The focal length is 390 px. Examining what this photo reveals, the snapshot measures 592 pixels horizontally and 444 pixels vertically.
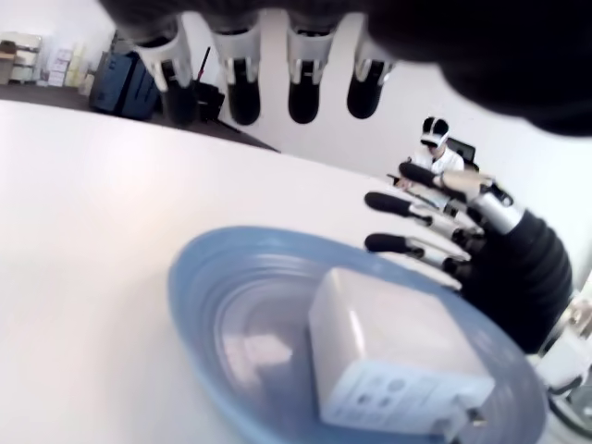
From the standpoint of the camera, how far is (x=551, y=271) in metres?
0.170

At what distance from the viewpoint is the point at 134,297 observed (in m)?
0.143

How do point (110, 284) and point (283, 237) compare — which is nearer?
point (110, 284)

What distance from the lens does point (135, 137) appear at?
16.31 inches

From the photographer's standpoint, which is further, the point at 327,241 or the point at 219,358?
the point at 327,241

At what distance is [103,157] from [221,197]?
11.4 cm

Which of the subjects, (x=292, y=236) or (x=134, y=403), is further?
(x=292, y=236)

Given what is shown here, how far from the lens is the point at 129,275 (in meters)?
0.157

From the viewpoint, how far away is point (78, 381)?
0.298 feet

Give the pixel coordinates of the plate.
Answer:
[231, 305]

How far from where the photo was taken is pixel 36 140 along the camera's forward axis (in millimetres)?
274

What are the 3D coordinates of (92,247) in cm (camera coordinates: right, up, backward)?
(-9.8, -1.3, -16.4)

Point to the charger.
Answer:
(388, 361)

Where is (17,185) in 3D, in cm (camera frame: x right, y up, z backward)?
(-17.3, 2.2, -18.4)

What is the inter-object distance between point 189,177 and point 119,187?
9.4 cm

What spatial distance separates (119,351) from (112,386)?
0.017 meters

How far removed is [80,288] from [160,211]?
0.111 m

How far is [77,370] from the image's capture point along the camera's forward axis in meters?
0.095

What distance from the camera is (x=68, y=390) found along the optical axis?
3.37 inches
